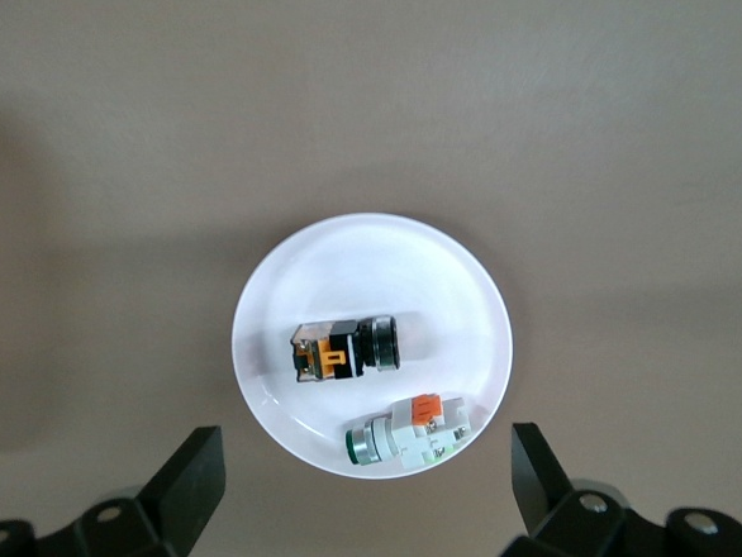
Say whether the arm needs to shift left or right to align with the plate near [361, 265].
left
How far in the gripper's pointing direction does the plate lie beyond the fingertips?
17cm
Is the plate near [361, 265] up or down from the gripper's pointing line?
up
